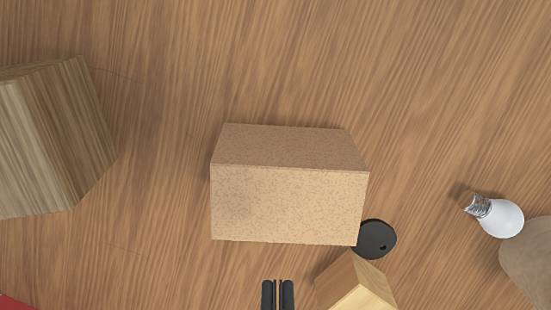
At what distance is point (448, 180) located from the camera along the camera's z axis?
0.700ft

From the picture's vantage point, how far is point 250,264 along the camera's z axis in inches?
9.30

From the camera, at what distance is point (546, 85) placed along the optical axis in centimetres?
19.2

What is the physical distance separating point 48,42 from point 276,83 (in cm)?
11.1

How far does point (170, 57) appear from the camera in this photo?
18.4 centimetres

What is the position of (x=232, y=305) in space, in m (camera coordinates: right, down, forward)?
(-0.028, 0.099, 0.250)

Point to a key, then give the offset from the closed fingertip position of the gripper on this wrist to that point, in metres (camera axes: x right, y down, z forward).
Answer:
[374,238], offset (0.058, 0.005, 0.103)

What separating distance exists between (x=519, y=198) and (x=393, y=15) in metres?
0.131

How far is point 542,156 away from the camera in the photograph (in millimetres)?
208

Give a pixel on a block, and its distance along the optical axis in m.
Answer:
(353,286), 0.206 m

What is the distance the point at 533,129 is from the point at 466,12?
0.248ft

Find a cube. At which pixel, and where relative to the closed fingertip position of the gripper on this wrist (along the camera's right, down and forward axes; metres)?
[50, 137], offset (-0.089, -0.051, 0.027)

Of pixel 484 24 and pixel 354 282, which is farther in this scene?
pixel 354 282

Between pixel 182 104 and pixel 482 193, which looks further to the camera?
pixel 482 193

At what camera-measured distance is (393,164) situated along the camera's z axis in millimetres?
209

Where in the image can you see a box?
(287,185)

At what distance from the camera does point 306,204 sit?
16.0cm

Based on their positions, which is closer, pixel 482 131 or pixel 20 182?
pixel 20 182

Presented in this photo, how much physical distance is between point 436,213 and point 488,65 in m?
0.086

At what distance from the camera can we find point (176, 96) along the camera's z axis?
0.630 ft

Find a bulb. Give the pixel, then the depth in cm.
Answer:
(493, 213), 20.2 cm

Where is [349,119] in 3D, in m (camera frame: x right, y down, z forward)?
(0.038, -0.019, 0.198)
